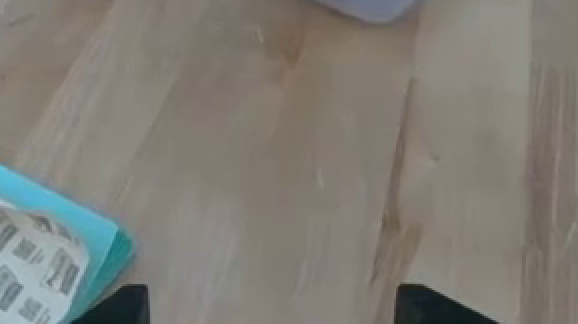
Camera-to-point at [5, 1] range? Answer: 30.1 cm.
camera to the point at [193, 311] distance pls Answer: 20.6 cm.
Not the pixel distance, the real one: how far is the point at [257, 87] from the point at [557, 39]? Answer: 13.2 cm.
